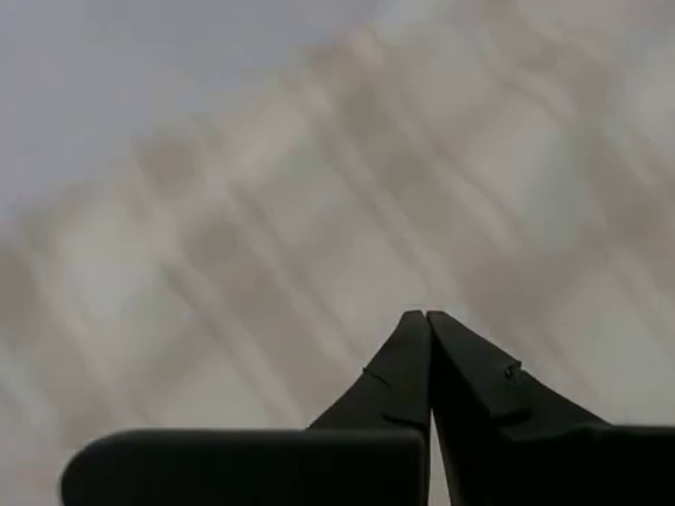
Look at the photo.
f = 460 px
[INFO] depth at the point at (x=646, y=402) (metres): 0.164
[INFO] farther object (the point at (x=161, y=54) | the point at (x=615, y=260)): point at (x=161, y=54)
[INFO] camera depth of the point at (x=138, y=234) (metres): 0.189
